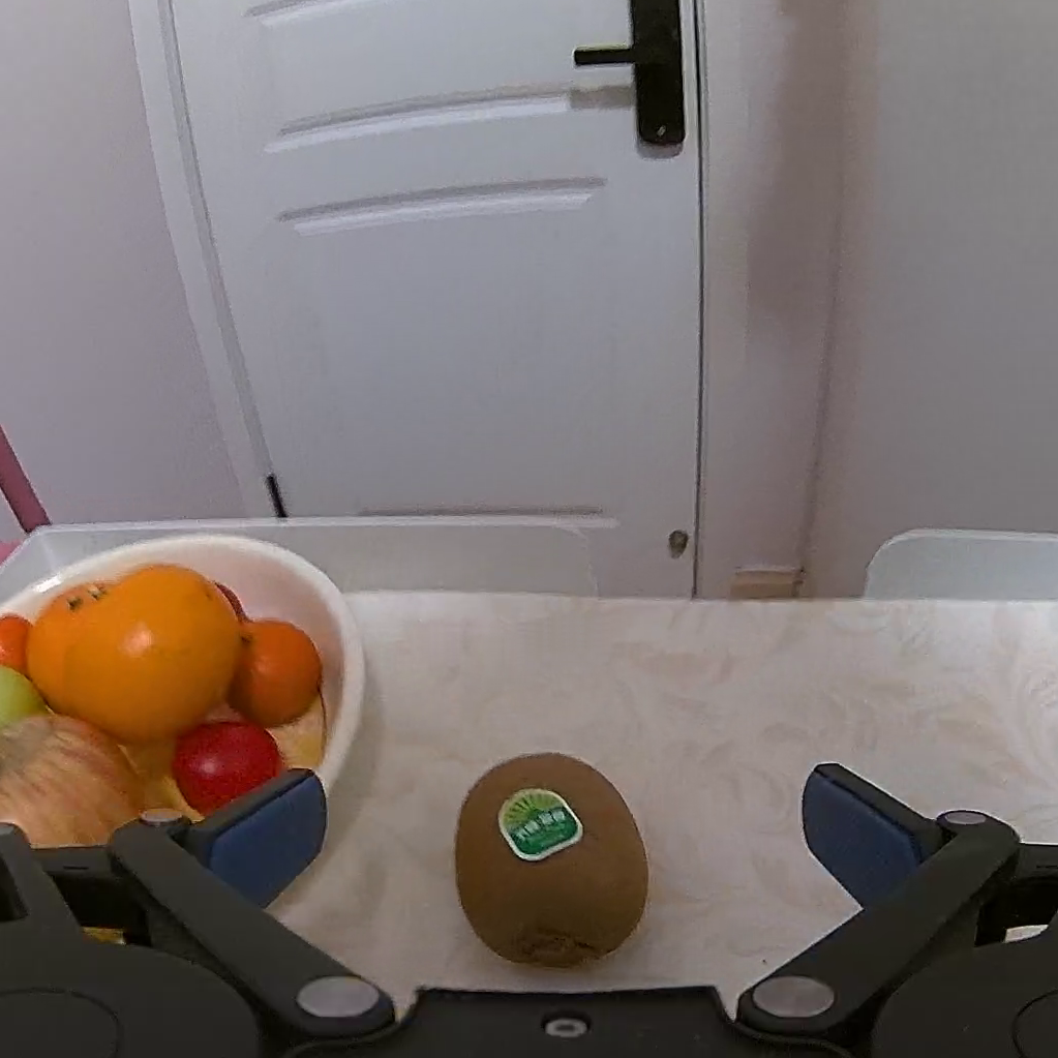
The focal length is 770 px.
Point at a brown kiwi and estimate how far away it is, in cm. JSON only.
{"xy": [556, 903], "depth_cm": 17.4}
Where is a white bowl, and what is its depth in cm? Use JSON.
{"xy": [275, 585], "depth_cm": 28.6}
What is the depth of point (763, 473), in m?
1.25
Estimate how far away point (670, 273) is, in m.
1.04
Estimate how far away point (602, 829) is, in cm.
18.7
